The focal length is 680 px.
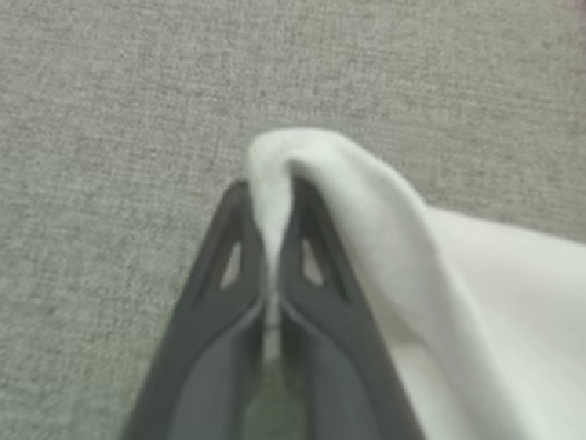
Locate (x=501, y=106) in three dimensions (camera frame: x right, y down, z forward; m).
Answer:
(0.045, -0.025, 0.147)

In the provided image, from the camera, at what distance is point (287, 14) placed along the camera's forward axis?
0.514 feet

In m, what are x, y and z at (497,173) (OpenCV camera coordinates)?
(0.041, -0.010, 0.138)

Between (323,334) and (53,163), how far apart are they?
0.250 feet

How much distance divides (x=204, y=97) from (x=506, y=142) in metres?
0.06

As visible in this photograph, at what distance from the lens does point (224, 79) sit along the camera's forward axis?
0.473ft

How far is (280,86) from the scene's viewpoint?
0.14 m

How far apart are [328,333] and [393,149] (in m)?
0.07

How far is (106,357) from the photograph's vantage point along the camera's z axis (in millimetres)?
111

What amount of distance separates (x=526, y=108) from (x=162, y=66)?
80 millimetres

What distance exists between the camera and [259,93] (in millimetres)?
143

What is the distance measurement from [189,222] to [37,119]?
0.04 meters

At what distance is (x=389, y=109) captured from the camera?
14.4 centimetres

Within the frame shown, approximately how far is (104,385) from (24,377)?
0.01m

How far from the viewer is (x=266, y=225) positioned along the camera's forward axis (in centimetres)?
8.8

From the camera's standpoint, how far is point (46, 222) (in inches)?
4.81

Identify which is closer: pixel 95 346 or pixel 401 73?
pixel 95 346

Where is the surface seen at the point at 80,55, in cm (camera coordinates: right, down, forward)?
(-4.7, -3.7, 14.4)

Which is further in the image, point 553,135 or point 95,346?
point 553,135

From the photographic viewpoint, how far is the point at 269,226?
8.8 cm
